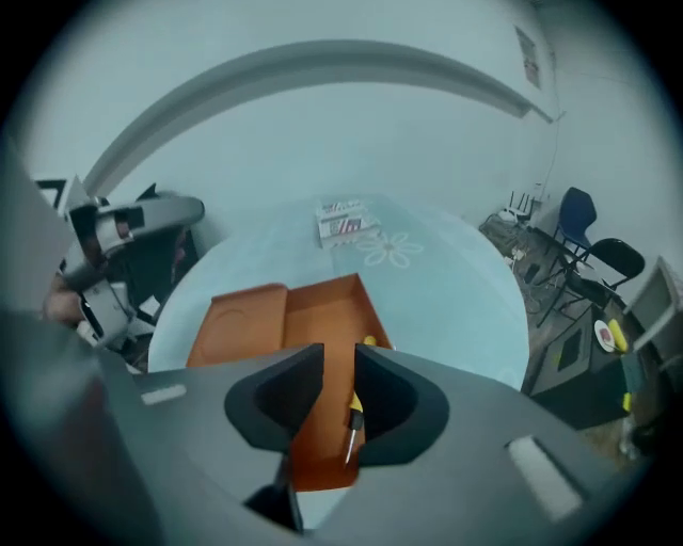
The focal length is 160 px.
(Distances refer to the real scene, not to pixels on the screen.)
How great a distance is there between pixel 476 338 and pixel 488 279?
14.7 cm

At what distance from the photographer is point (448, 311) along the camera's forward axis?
0.237 metres

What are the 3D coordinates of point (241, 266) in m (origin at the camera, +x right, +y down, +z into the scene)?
(-0.293, -0.010, 0.423)

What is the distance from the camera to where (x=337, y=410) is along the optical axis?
0.512 ft

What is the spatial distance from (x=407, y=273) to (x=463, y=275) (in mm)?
121

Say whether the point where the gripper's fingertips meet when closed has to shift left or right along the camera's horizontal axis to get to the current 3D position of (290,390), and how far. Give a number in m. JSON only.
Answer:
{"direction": "left", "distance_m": 0.021}

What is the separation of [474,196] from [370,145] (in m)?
0.973

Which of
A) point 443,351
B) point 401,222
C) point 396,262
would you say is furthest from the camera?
point 401,222

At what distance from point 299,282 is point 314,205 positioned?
49.5 cm

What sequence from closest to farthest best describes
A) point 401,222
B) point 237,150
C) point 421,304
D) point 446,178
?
point 421,304, point 401,222, point 237,150, point 446,178

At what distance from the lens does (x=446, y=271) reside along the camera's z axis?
30.3 centimetres

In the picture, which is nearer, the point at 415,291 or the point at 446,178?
the point at 415,291

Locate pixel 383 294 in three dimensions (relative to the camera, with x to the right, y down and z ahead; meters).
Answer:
(0.074, 0.046, 0.286)

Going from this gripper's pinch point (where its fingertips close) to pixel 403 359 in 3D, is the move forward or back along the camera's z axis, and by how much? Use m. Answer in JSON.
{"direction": "back", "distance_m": 0.027}

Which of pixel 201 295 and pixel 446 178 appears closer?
pixel 201 295

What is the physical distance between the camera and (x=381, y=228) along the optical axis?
463 millimetres

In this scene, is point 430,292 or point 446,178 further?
point 446,178

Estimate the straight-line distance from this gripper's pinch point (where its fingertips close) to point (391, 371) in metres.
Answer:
0.048

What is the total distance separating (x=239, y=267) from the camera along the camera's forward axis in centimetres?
42.2

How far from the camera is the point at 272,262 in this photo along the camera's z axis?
41.3cm

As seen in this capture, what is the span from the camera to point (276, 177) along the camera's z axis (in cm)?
71.1

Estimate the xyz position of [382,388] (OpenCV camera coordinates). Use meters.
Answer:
(0.021, 0.064, 0.073)

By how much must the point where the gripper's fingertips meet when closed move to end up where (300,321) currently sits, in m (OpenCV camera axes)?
(-0.062, 0.031, 0.144)

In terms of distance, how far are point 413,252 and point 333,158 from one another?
26.41 inches

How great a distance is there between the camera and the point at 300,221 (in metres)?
0.592

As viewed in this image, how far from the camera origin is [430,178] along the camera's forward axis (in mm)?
877

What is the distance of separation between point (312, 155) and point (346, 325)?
31.97 inches
